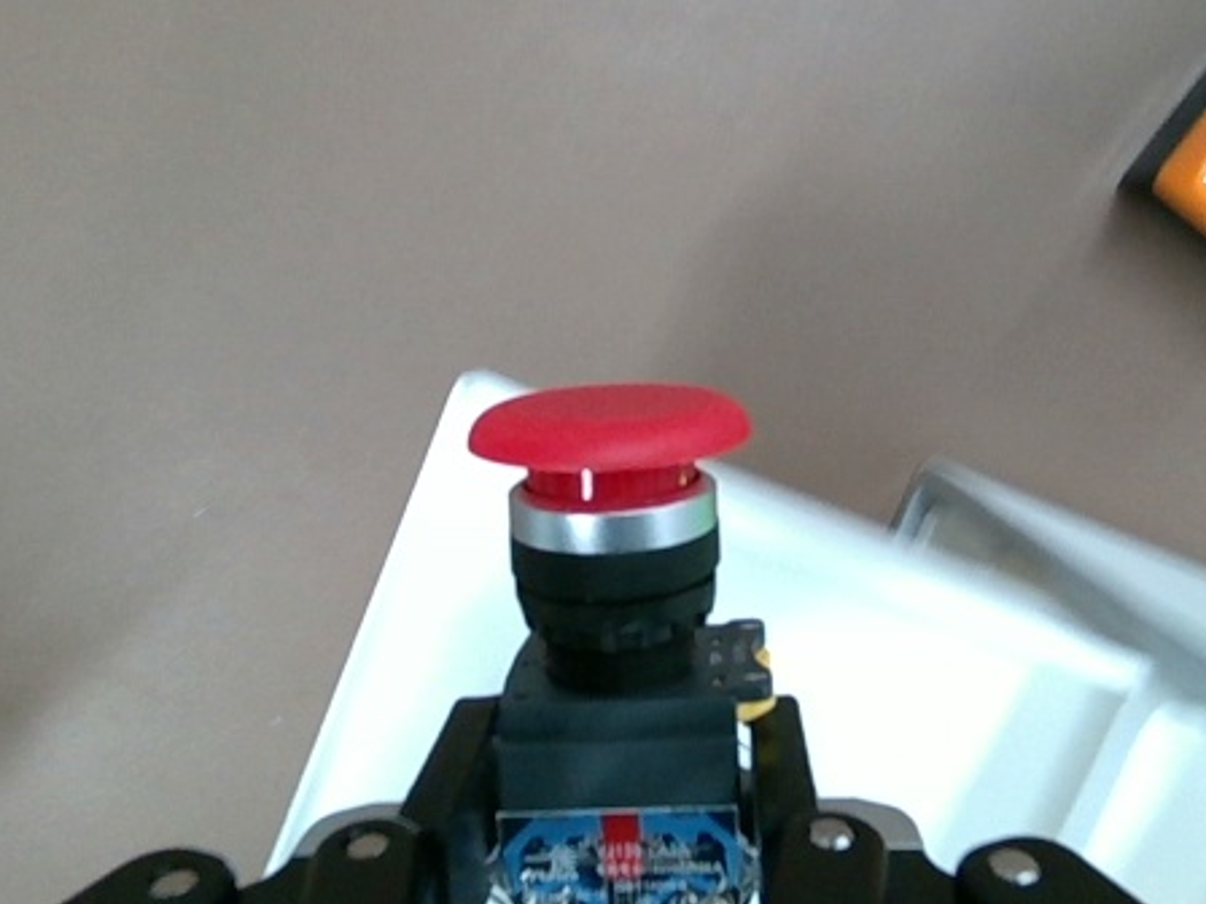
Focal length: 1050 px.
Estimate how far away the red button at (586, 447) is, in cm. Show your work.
Real size ≈ 3.9 cm
Endpoints: (475, 453), (744, 440)
Size in the image = sqrt((744 - 475)^2 + (453 - 440)^2) = 269 px
Distance = focal length * real size / size in the image = 1050 * 3.9 / 269 = 15.2 cm
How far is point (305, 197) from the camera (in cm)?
41.4
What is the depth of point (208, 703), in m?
0.441
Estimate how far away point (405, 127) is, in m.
0.411
